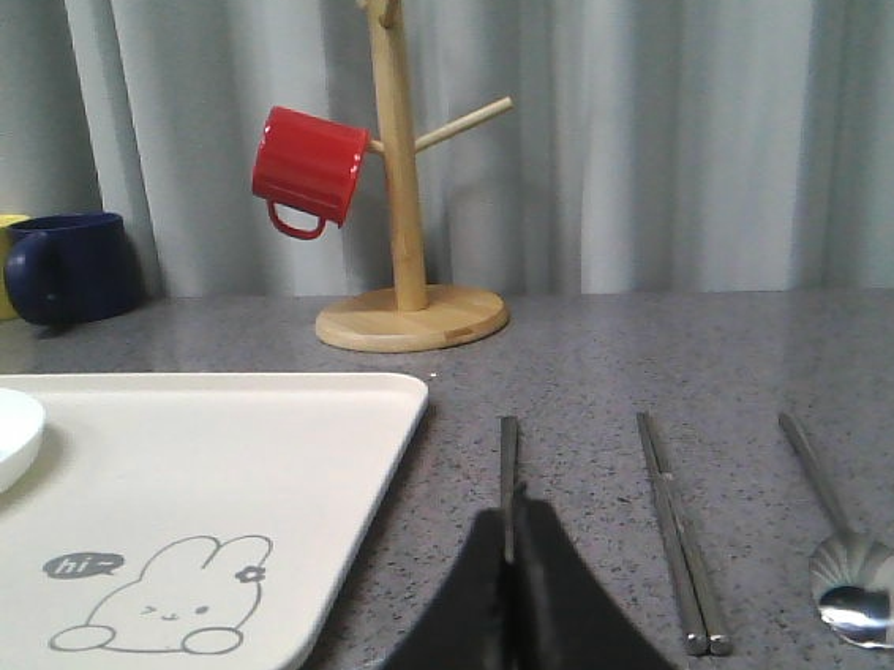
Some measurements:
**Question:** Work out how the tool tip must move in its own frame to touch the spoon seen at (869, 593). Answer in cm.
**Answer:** right: 12.5 centimeters, down: 10.5 centimeters and forward: 13.0 centimeters

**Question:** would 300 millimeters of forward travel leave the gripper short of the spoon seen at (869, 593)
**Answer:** no

